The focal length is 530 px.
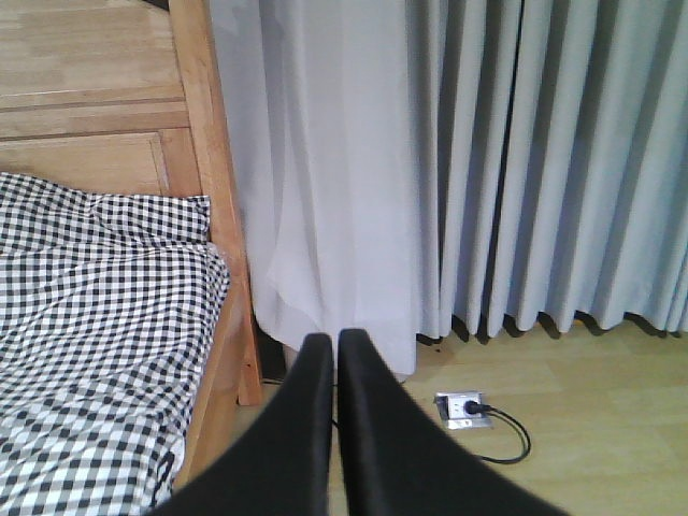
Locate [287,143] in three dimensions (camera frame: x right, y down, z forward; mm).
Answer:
(-100, -208, 1204)

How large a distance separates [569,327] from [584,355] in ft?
0.346

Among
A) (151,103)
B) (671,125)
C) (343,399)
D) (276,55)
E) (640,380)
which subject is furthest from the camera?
(640,380)

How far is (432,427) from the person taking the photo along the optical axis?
0.259 ft

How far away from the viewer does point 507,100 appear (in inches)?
49.60

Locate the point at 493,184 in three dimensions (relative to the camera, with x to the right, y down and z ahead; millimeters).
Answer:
(409, -130, 1355)

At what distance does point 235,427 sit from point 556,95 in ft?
3.666

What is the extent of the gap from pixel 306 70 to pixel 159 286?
0.522 m

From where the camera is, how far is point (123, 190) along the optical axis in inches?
44.61

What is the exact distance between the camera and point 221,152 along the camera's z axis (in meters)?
1.092

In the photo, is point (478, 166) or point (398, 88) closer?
point (398, 88)

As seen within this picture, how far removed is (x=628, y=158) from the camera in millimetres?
1384

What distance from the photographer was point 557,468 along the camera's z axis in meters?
1.185

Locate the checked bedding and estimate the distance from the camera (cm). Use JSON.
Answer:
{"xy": [97, 312], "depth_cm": 88.8}

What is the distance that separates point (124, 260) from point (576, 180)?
1109mm

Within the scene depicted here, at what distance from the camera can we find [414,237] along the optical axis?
4.237 feet

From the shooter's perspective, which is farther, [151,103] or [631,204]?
[631,204]

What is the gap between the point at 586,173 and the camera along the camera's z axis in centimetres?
136.1
